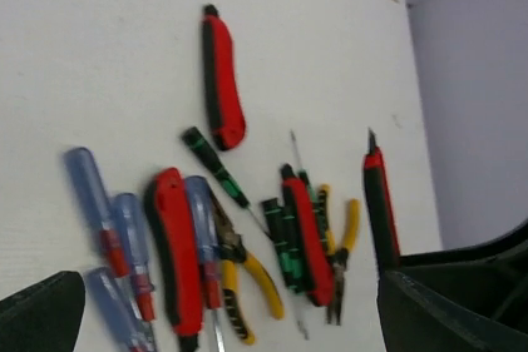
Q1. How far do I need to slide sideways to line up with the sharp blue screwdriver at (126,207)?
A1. 88 mm to the left

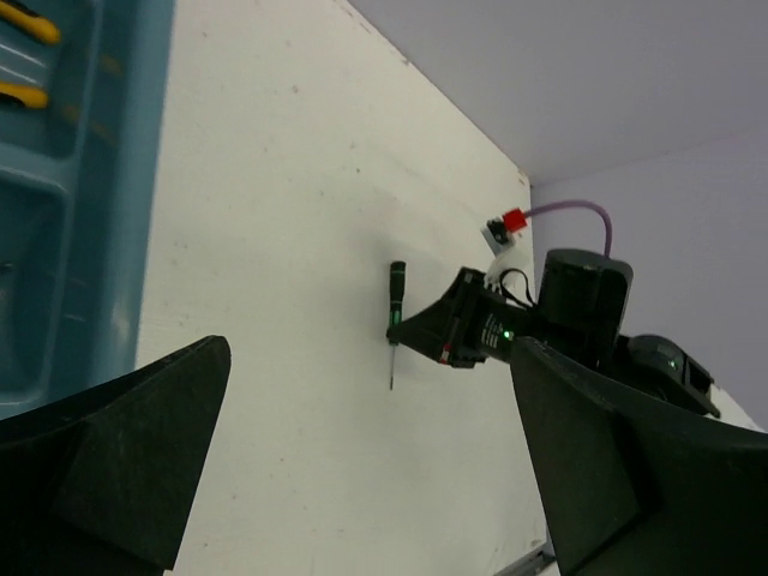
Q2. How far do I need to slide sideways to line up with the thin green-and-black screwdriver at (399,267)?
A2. 20 mm to the right

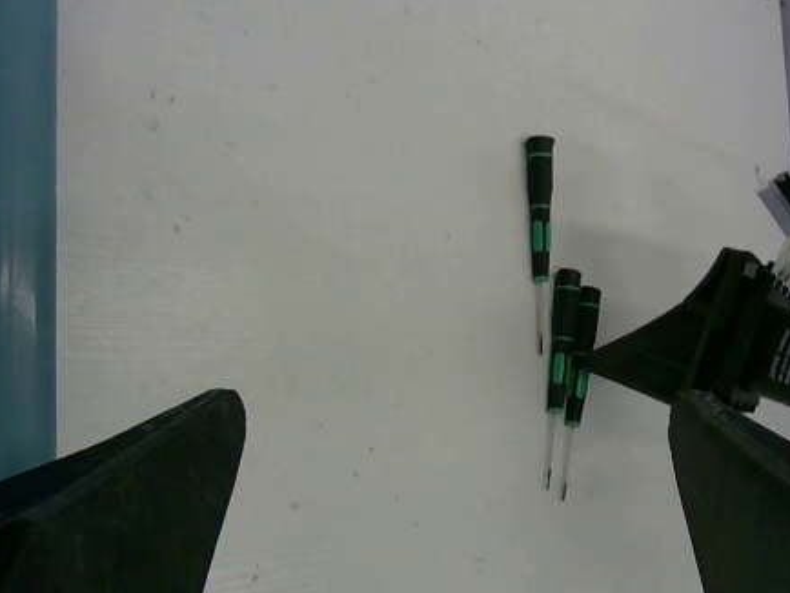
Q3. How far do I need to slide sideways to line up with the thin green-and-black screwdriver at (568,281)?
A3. 64 mm to the right

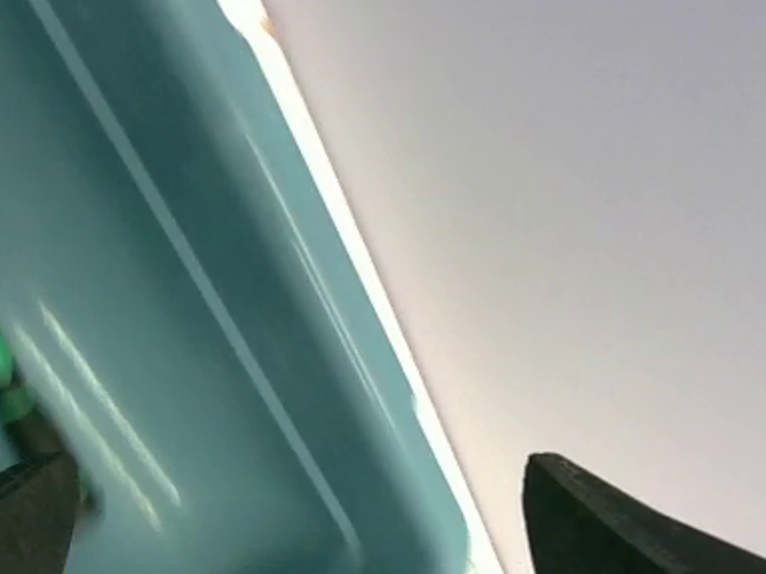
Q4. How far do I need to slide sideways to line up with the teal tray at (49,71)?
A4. 70 mm to the left

